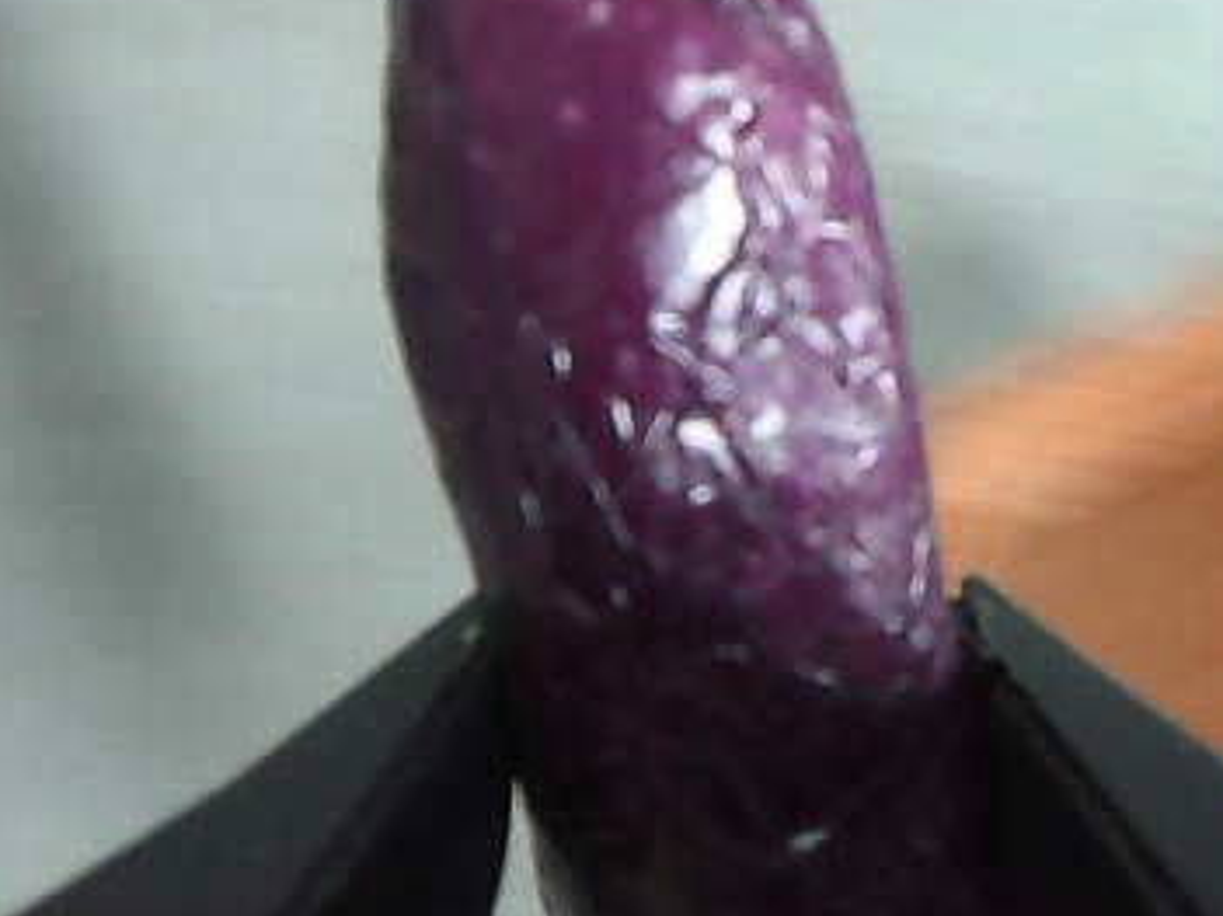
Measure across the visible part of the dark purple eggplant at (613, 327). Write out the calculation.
Real size ~ 3.2 cm
Endpoints: (413, 369), (891, 271)
Size in pixels = sqrt((891 - 413)**2 + (369 - 271)**2) = 488 px
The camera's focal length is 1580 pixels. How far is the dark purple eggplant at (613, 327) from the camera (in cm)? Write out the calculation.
Distance = focal length * real size / size in pixels = 1580 * 3.2 / 488 = 10.4 cm
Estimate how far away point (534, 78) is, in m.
0.096
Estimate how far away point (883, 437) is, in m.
0.103
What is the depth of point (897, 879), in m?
0.107
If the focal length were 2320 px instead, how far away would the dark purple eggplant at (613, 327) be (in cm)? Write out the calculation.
Distance = focal length * real size / size in pixels = 2320 * 3.2 / 488 = 15.2 cm
